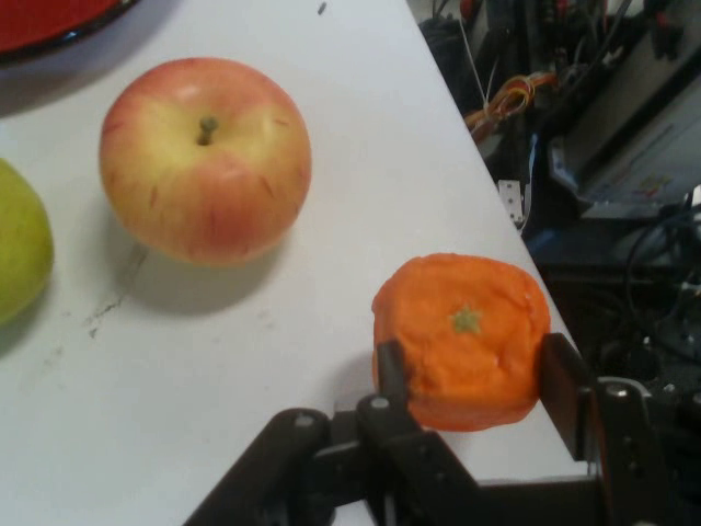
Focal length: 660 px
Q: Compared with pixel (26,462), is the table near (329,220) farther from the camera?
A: yes
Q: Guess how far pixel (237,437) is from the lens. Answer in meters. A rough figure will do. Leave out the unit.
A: 0.27
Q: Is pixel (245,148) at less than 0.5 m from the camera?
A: yes
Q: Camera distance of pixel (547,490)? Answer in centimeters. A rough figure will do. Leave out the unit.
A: 11
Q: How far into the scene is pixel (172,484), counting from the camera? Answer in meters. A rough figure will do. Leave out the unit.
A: 0.26
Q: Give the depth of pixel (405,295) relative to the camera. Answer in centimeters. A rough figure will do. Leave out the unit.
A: 19
